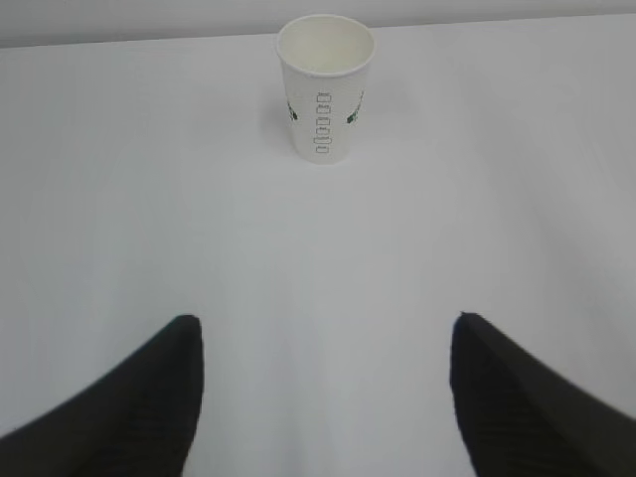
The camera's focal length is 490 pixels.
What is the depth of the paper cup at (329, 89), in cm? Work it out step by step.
True span ≈ 6.9 cm
Endpoints: (284, 89), (364, 89)
Apparent span = 364 - 284 = 80 px
Depth = focal length * true span / apparent span = 490 * 6.9 / 80 = 42.3 cm
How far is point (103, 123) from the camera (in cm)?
51.9
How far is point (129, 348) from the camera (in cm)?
36.3
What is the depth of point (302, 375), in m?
0.353
